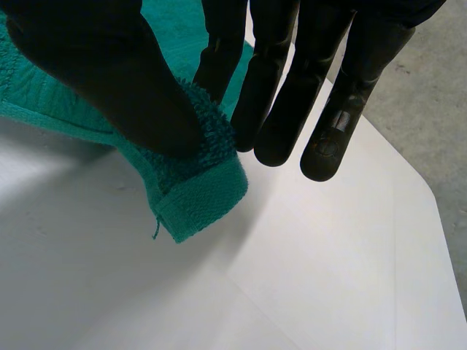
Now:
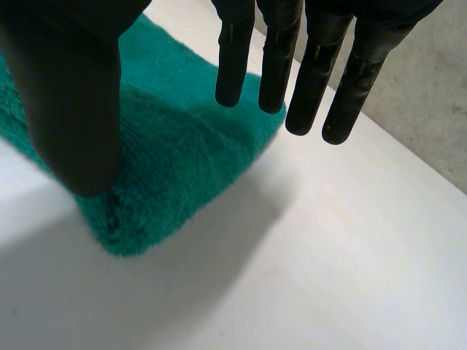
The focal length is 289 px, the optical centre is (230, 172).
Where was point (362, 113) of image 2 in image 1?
hidden
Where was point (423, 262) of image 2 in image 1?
[328, 205]
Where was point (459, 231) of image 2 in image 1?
[376, 182]
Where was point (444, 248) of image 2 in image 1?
[355, 194]
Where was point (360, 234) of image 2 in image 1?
[271, 175]
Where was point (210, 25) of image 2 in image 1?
out of view
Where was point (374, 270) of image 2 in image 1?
[275, 207]
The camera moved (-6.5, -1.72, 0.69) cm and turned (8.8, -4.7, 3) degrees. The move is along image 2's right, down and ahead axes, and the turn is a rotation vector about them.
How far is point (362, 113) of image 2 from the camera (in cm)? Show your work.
Same point in image 1: hidden, so can't triangulate
Depth by eye ≈ 60.7 cm
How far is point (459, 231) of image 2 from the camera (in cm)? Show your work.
Same point in image 1: (376, 182)
Lens distortion: small
With the camera's turn undone = (376, 182) rotated by (-8.8, 4.7, -3) degrees = (411, 220)
Parallax in x = 411 - 459 = -48 px
Pixels from centre = 411 - 230 = 181 px
Depth = (focal length × move right - pixels from centre × move ahead) / parallax = (289 × (-6.5) - 181 × 0.69) / (-48) = (-1878.5 - 124.89) / (-48) = -2003.39 / (-48) = 41.7 cm
